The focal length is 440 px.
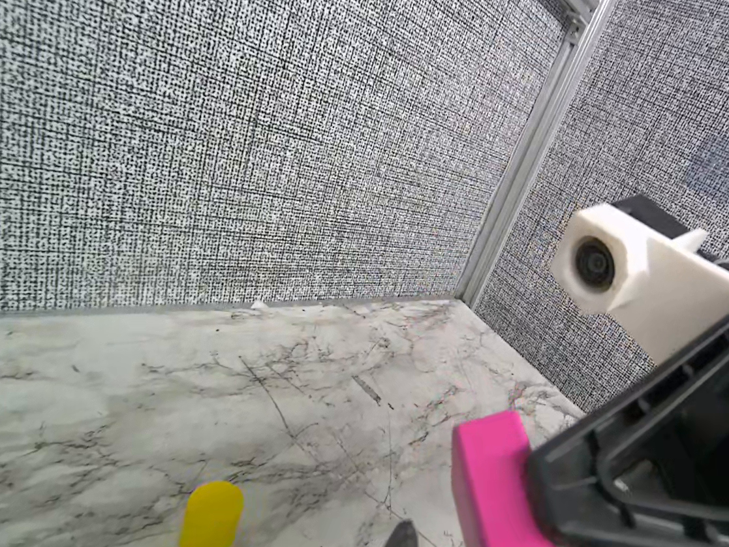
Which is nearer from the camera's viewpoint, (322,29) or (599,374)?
(322,29)

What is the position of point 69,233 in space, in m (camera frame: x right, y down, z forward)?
(-0.242, -0.031, 0.464)

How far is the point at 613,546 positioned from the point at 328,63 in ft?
1.644

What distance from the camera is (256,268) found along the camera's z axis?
1.870 ft

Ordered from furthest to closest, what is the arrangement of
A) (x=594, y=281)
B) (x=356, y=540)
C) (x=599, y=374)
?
(x=599, y=374) → (x=356, y=540) → (x=594, y=281)

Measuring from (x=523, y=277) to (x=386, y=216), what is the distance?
0.262 metres

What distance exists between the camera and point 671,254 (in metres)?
0.133

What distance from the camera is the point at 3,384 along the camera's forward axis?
0.373 m

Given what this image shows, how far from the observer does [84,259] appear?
1.570 ft

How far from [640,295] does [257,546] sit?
0.281 meters

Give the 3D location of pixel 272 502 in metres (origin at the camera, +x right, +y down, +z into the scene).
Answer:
(-0.061, 0.153, 0.335)

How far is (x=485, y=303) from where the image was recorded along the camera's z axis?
775mm

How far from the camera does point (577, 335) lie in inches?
24.83

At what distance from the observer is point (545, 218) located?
2.221ft

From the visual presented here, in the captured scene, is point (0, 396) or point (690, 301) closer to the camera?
point (690, 301)

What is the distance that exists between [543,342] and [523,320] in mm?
52

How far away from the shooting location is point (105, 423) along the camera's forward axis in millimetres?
363
